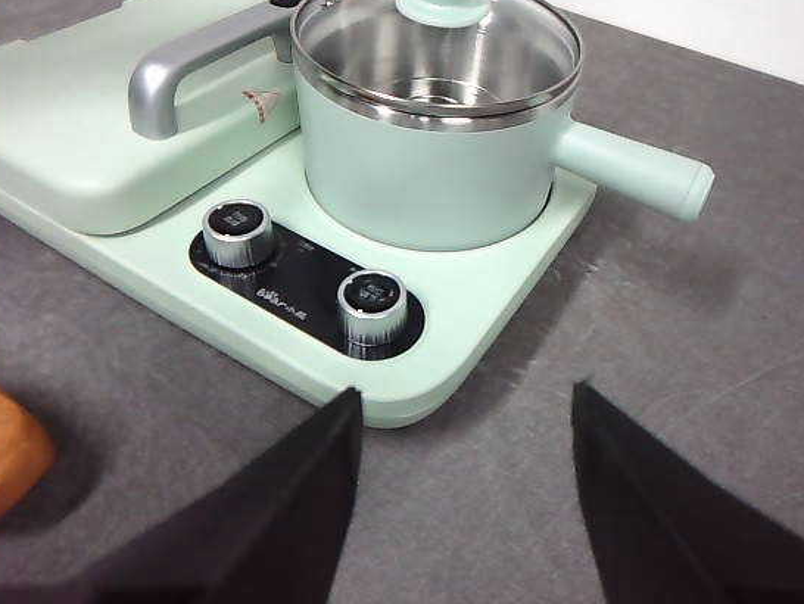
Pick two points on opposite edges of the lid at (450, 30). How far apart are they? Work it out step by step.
Real size ≈ 15.5 cm
Edges: (293, 33), (575, 29)
Apparent size = √((575 − 293)² + (33 − 29)²) = 282 px
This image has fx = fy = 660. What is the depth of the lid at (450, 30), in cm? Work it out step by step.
Depth = focal length × real size / apparent size = 660 × 15.5 / 282 = 36.3 cm
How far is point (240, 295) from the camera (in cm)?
32.8
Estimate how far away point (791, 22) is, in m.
0.669
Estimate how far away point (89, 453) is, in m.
0.320
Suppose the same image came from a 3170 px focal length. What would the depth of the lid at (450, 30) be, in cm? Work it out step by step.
Depth = focal length × real size / apparent size = 3170 × 15.5 / 282 = 174.2 cm
